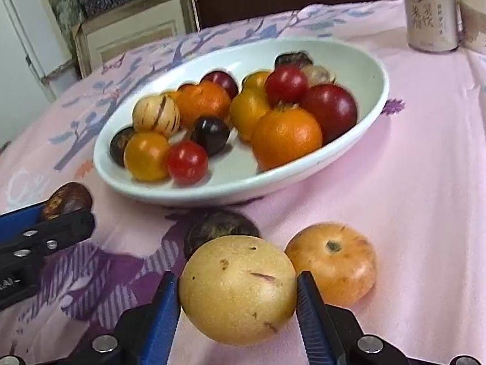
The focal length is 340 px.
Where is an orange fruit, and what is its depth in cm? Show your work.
Pixel: (287, 134)
Opposite edges: (252, 148), (316, 121)
Size in the image = sqrt((316 - 252)^2 + (148 - 121)^2) = 69 px
True size ≈ 4.2 cm
Distance = focal length * true size / size in the image = 340 * 4.2 / 69 = 20.7 cm
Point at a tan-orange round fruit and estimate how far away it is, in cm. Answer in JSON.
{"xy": [339, 255], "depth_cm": 13.9}
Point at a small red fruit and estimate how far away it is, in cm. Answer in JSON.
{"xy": [333, 107], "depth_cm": 20.3}
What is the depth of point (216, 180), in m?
0.236
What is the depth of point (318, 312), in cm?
9.1
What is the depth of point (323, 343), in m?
0.079
